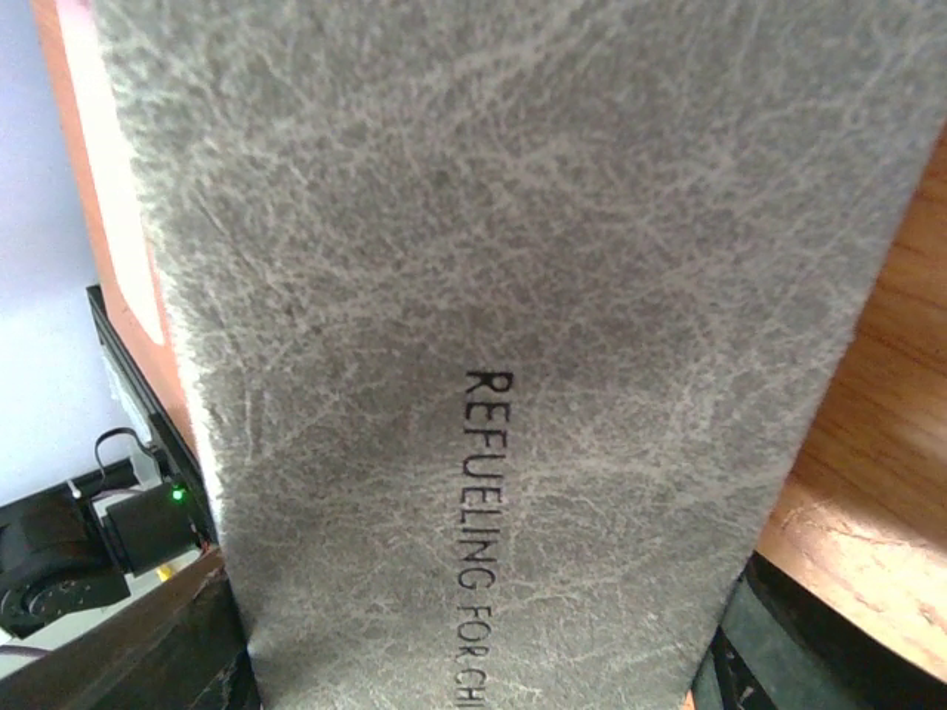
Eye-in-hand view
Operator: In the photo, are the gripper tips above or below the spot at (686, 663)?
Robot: In the photo, the gripper tips are above the spot at (686, 663).
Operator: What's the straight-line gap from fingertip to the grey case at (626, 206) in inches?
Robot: It measures 2.6 inches.
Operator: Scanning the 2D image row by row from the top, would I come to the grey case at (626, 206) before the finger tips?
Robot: Yes.
